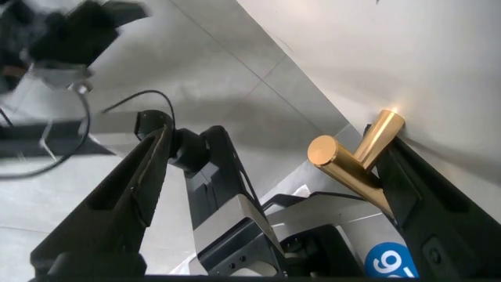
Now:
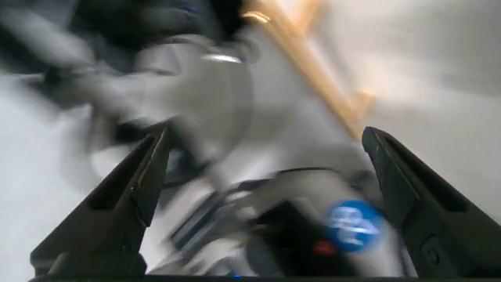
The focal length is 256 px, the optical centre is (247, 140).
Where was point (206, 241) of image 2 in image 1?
[233, 264]
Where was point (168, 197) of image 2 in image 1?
[203, 209]
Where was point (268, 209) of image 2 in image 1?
[300, 230]
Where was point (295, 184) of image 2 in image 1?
[332, 210]
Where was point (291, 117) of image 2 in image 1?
[338, 127]
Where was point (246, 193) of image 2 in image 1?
[280, 207]
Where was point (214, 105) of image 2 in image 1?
[257, 112]
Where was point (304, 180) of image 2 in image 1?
[343, 208]
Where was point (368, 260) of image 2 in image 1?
out of view
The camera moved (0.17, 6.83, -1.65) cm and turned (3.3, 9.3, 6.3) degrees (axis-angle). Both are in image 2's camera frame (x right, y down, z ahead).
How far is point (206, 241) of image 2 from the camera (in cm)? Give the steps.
Match in image 1: (233, 264)
Lens distortion: small
With the camera's turn undone = (233, 264) rotated by (-3.3, -9.3, -6.3) degrees = (205, 288)
Parallax in y = 288 - 241 = 47 px
Pixels from centre = 288 - 140 = 148 px
Depth = (focal length × move down - pixels from centre × move ahead) / parallax = (256 × 6.83 - 148 × (-1.65)) / 47 = (1748.48 - (-244.2)) / 47 = 1992.68 / 47 = 42.4 cm
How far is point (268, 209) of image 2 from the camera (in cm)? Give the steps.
Match in image 1: (300, 230)
Lens distortion: small
With the camera's turn undone = (300, 230) rotated by (-3.3, -9.3, -6.3) degrees = (269, 240)
Parallax in y = 240 - 209 = 31 px
Pixels from centre = 240 - 140 = 100 px
Depth = (focal length × move down - pixels from centre × move ahead) / parallax = (256 × 6.83 - 100 × (-1.65)) / 31 = (1748.48 - (-165)) / 31 = 1913.48 / 31 = 61.7 cm
